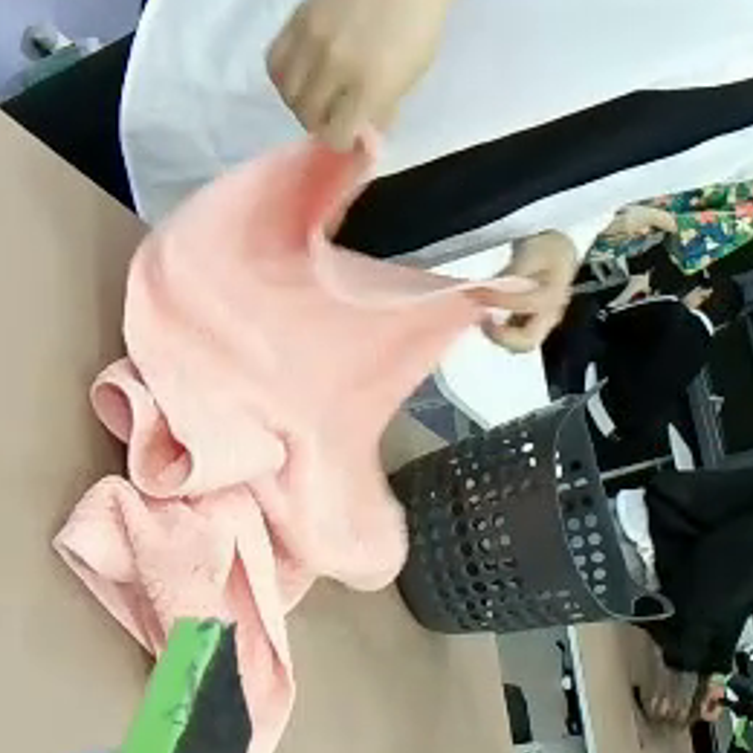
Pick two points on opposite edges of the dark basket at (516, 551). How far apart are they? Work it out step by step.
Actual size: about 20.0 cm
Edges: (470, 439), (544, 625)
Size in pixels = sqrt((544 - 470)^2 + (625 - 439)^2) = 200 px
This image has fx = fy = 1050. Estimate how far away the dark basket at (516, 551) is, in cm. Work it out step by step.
Distance = focal length * actual size / size in pixels = 1050 * 20.0 / 200 = 105.0 cm
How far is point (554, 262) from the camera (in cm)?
96.8
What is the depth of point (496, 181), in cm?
84.8
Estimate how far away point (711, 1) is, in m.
0.799
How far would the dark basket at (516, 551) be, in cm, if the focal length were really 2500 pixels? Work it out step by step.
Distance = focal length * actual size / size in pixels = 2500 * 20.0 / 200 = 250.0 cm
